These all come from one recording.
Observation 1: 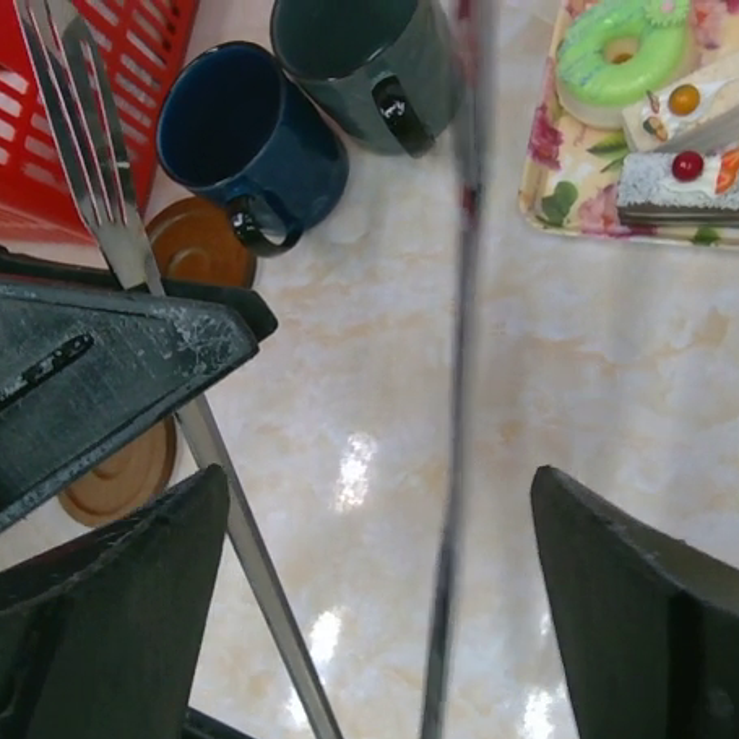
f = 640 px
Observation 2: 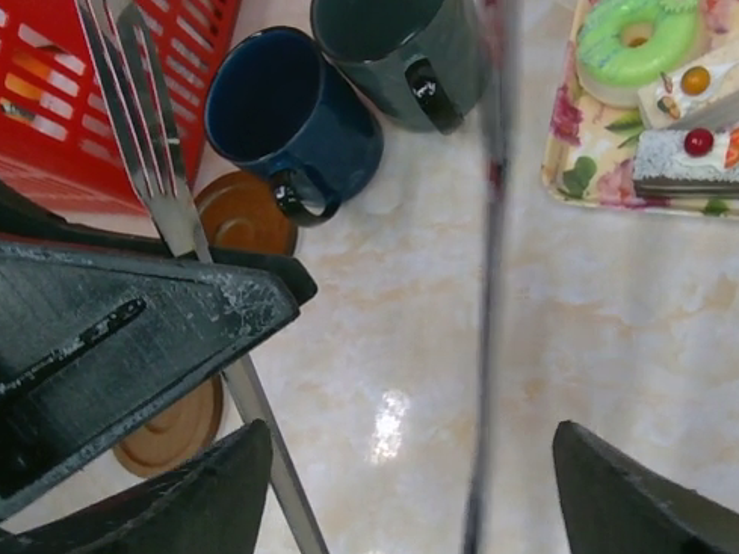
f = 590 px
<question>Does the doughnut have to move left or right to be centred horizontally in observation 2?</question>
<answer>Left</answer>
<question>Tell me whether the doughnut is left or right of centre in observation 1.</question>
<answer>Right</answer>
